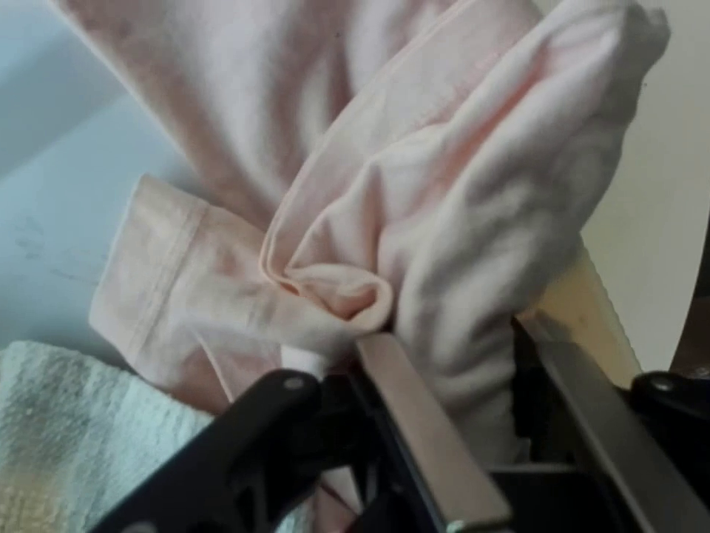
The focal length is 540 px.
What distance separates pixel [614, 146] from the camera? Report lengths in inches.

5.0 in

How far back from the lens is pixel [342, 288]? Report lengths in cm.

13.3 cm

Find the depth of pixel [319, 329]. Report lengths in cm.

12.8 cm

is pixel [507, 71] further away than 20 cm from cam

Nope

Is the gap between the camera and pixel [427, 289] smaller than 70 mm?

Nope

